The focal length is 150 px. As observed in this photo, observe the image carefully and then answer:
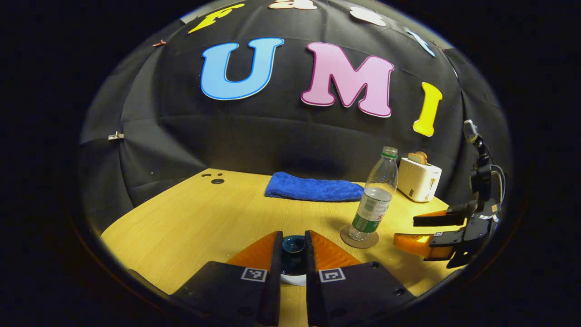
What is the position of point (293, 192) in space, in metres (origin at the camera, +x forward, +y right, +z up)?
(0.452, 0.011, -0.093)

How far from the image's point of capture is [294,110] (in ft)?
1.540

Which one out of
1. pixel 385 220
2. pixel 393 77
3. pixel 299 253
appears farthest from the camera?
pixel 393 77

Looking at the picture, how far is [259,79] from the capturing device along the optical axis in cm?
41.6

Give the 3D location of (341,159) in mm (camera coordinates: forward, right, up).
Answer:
(541, 198, 32)

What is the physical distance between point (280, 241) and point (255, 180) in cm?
47.6

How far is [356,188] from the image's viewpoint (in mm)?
449

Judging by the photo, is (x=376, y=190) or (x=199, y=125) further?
(x=199, y=125)

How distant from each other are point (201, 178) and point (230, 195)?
215 millimetres

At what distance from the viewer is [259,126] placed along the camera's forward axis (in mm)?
505

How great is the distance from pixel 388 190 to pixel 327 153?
1.153 feet

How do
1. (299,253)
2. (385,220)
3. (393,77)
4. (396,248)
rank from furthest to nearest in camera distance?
(393,77) > (385,220) > (396,248) > (299,253)

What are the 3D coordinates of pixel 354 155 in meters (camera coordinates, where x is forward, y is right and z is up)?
(0.525, 0.251, 0.050)

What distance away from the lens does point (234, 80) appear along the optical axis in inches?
16.25

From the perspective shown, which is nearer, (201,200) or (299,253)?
(299,253)

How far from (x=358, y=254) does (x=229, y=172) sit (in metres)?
0.604

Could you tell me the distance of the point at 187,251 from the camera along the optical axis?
175mm

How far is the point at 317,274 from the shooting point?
6.6 centimetres

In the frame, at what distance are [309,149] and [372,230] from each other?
386 mm

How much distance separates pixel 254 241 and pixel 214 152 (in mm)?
485

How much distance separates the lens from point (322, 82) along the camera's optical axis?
1.340 feet

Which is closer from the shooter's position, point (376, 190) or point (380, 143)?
point (376, 190)

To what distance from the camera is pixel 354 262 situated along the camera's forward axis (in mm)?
74
